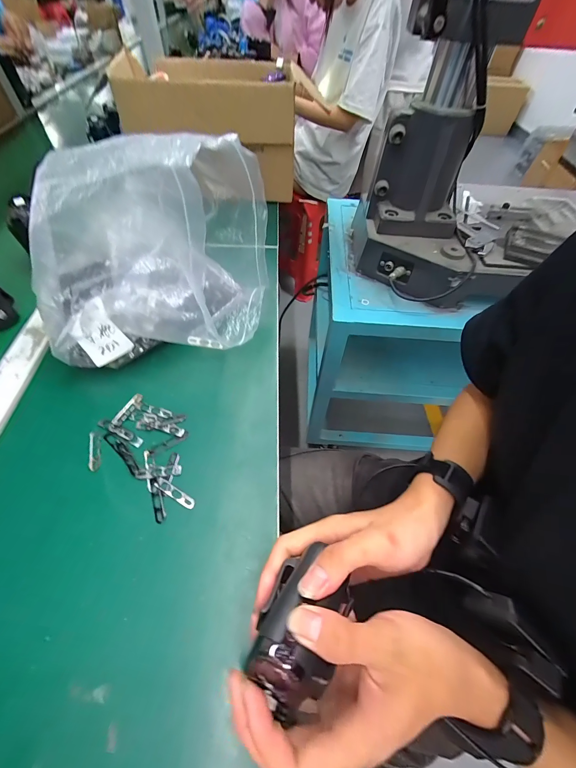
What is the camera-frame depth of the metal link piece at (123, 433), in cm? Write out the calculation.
Edges: (99, 421), (142, 443)
True size across the view: about 5.3 cm
Size in the image = sqrt((142 - 99)^2 + (443 - 421)^2) = 48 px
Focal length: about 300 px
Depth = focal length * true size / size in the image = 300 * 5.3 / 48 = 33.1 cm
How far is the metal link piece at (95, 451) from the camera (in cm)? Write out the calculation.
Edges: (95, 431), (93, 472)
True size across the view: about 4.3 cm
Size in the image = sqrt((95 - 93)^2 + (472 - 431)^2) = 41 px
Depth = focal length * true size / size in the image = 300 * 4.3 / 41 = 31.5 cm
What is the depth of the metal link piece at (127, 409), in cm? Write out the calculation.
Edges: (142, 395), (114, 425)
True size across the view: about 4.6 cm
Size in the image = sqrt((142 - 114)^2 + (425 - 395)^2) = 41 px
Depth = focal length * true size / size in the image = 300 * 4.6 / 41 = 33.7 cm
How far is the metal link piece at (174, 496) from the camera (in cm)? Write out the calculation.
Edges: (156, 481), (193, 508)
True size across the view: about 4.5 cm
Size in the image = sqrt((193 - 156)^2 + (508 - 481)^2) = 46 px
Depth = focal length * true size / size in the image = 300 * 4.5 / 46 = 29.3 cm
